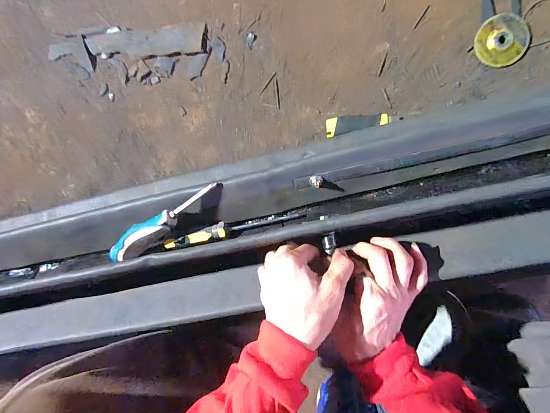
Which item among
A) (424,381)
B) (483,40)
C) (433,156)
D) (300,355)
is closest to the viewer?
(300,355)

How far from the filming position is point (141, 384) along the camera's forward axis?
0.303 meters

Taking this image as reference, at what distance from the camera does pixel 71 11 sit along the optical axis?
2.211ft

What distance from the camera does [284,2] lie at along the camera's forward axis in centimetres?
61.9

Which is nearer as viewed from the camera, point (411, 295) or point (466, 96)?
point (411, 295)

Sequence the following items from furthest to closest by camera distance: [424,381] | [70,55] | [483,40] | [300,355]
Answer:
[70,55] > [483,40] > [424,381] > [300,355]

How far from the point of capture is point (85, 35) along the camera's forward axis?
0.673 metres

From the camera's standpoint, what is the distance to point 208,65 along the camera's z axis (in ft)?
2.140

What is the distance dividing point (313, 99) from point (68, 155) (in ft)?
1.979

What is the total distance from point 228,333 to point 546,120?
1.465 ft

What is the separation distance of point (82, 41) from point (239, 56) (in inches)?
14.60

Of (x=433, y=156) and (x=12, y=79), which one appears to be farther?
(x=12, y=79)

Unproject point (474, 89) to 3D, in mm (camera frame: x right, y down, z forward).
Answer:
(398, -234, 590)

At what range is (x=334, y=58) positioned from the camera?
62.4 cm

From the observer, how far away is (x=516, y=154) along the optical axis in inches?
13.47

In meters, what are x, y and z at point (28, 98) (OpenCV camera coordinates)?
(-0.595, -0.261, 0.713)

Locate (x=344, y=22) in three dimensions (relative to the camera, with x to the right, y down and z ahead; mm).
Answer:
(144, -383, 614)

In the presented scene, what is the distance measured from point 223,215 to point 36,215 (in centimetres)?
34.2

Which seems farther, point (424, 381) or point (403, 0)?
point (403, 0)

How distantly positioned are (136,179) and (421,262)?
24.88 inches

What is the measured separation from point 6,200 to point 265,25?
2.503ft

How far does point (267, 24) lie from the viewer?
62.7cm

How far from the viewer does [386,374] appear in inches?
11.29
